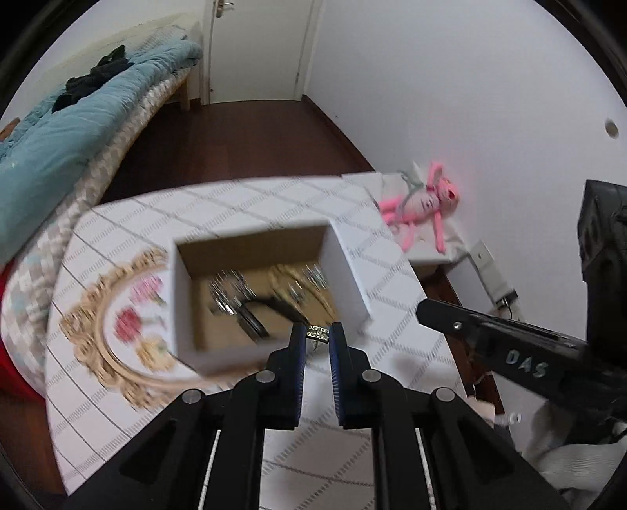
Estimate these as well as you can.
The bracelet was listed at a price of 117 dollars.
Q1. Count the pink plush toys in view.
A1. One

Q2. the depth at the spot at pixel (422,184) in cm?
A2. About 76.6 cm.

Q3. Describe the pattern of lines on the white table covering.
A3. It has a diamond-shaped grid of crossing dark lines.

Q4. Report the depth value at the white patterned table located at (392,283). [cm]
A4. About 32.0 cm.

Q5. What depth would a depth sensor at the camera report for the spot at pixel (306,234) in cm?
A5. About 26.9 cm.

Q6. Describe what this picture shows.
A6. A black robotic gripper holds a small shiny band above an open white box of metal items on a patterned table, with a bed and a door in the background.

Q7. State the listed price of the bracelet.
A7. 117 dollars

